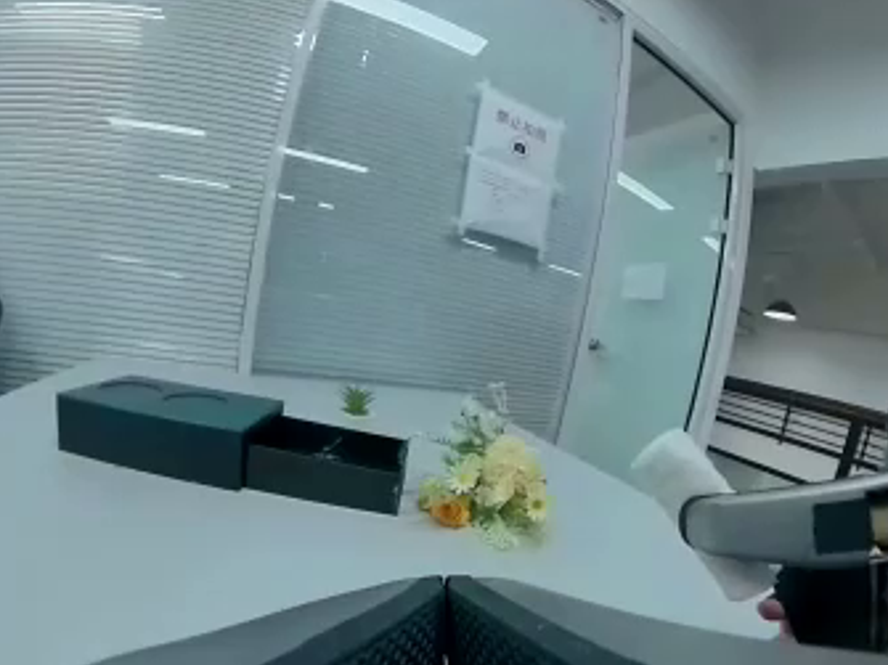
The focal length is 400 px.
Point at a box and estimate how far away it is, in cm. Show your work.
Location: (295, 457)
Edge pixels: (250, 449), (401, 478)
Span in the image = sqrt((401 - 250)^2 + (478 - 449)^2) = 154 px
Actual span: about 16.6 cm
Depth = focal length * actual span / span in the image = 400 * 16.6 / 154 = 43.1 cm
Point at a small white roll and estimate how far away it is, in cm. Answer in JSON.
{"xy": [671, 472], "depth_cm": 16.9}
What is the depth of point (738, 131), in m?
1.72
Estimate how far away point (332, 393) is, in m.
0.94
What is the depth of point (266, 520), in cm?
35.7
